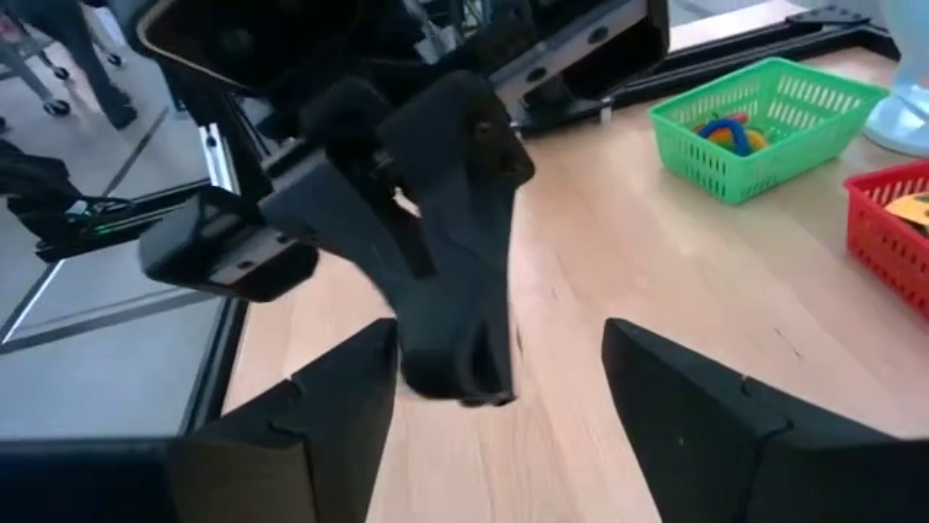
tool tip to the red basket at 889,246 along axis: 184 millimeters.
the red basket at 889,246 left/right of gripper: Right.
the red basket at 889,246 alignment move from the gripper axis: Right: 259 millimeters, down: 40 millimeters.
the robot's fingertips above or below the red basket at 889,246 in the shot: Below.
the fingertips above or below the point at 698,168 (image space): Below.
